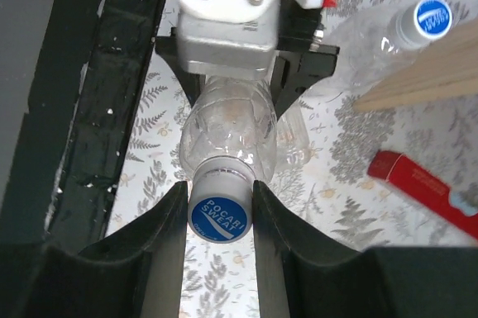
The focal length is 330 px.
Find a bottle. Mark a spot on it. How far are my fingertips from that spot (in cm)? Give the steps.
Where the fingertips would meet: pixel (221, 189), depth ≈ 14.9 cm
Bottle: pixel (228, 133), depth ≈ 16.9 cm
Ahead = object depth - fingertip depth = 16.9 - 14.9 = 2.0 cm
Right of the fingertips ≈ 0.4 cm
Down from the fingertips ≈ -2.6 cm
Total distance = sqrt(ahead^2 + right^2 + down^2) = sqrt(2.0^2 + 0.4^2 + (-2.6)^2) = 3.3 cm
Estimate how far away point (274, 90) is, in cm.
25.0
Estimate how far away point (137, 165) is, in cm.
40.1
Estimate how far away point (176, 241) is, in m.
0.08
